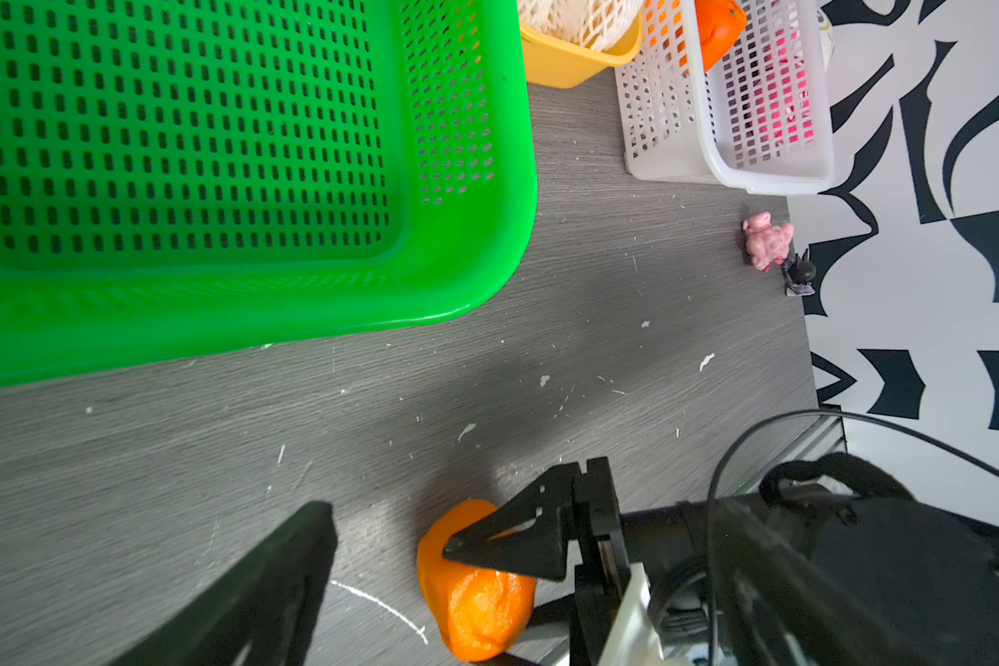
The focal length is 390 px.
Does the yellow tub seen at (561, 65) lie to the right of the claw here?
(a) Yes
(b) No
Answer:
(a)
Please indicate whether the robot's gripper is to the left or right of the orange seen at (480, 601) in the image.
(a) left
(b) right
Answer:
(b)
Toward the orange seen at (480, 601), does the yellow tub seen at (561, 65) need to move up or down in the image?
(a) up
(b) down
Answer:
(b)
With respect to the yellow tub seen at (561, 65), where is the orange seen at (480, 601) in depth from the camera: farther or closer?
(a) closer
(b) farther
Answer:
(a)
